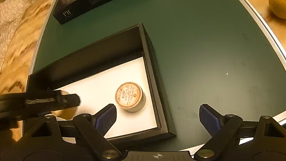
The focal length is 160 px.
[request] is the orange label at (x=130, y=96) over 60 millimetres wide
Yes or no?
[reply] No
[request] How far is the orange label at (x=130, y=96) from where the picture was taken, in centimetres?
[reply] 22 centimetres
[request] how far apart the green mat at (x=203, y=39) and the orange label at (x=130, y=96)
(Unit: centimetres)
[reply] 15 centimetres
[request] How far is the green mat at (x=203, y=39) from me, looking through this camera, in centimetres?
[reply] 27 centimetres
